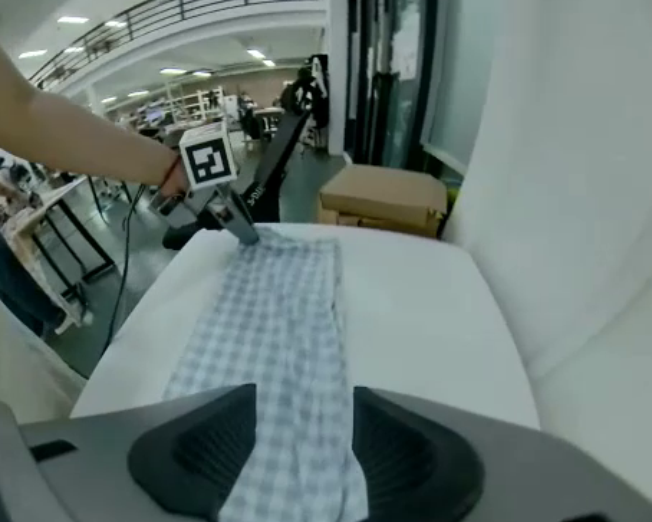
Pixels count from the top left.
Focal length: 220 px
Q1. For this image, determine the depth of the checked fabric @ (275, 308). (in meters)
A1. 0.293

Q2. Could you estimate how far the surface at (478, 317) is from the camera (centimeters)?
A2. 30.5

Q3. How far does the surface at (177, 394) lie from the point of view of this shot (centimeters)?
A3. 18.3

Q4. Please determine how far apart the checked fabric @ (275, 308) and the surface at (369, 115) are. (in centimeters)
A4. 232.2

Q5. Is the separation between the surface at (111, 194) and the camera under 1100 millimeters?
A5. no

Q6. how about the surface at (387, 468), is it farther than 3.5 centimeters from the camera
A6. yes

